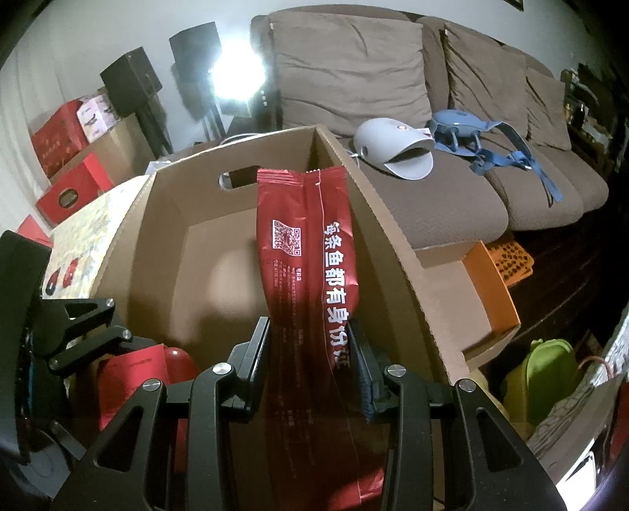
the surface at x=407, y=162 z distance from camera: 53 cm
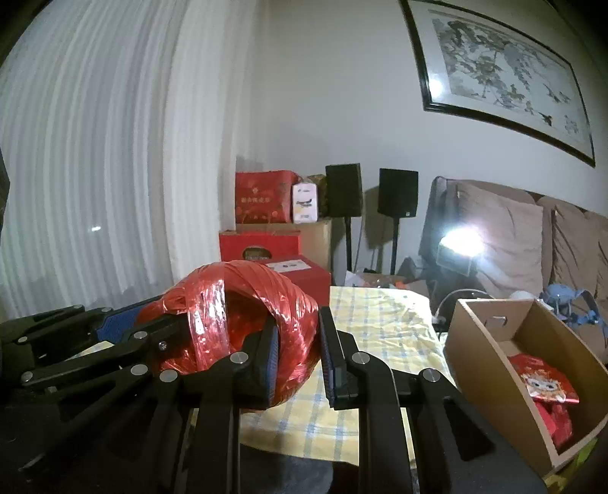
the surface at x=450, y=320 z distance from camera: 50 cm
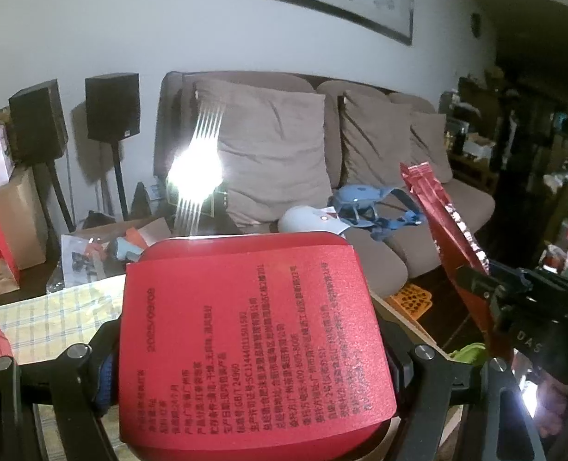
the surface at x=106, y=358 z distance from camera: 7 cm
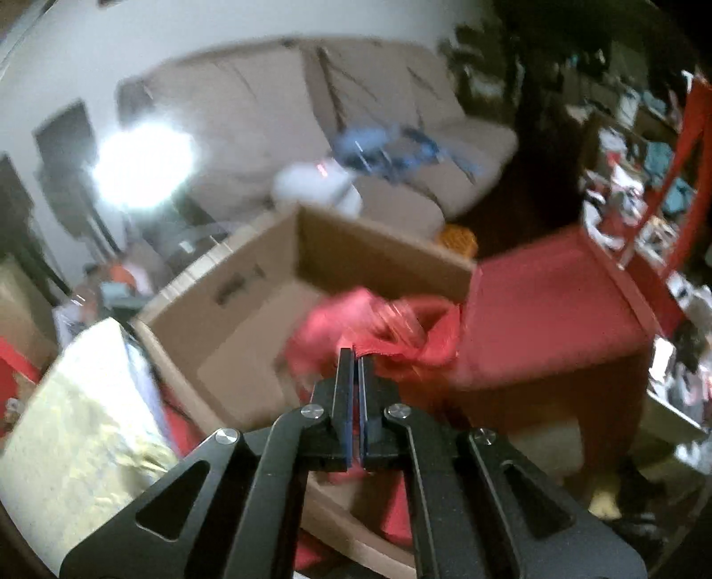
the surface at x=185, y=354 z distance from camera: 26 cm
